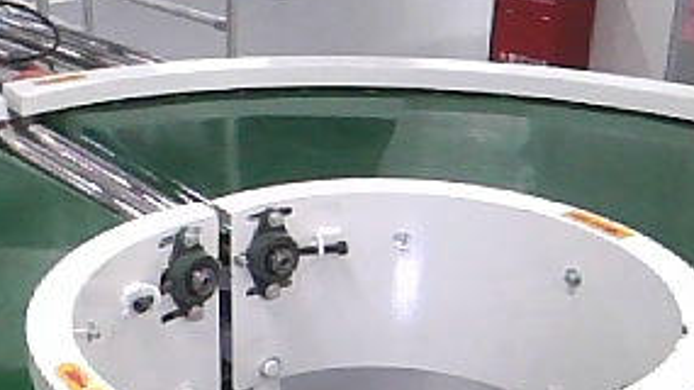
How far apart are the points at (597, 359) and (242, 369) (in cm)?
40.1
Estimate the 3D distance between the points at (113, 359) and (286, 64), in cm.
77.1
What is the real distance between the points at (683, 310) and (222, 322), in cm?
51.1
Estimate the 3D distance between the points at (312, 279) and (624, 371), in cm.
36.5
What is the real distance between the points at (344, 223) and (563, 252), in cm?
24.5
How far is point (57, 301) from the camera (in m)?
1.102
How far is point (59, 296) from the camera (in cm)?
111.1
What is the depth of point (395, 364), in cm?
143.9
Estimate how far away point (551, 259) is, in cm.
129.3
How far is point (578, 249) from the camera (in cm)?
126.0
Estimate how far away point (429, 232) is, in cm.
135.6
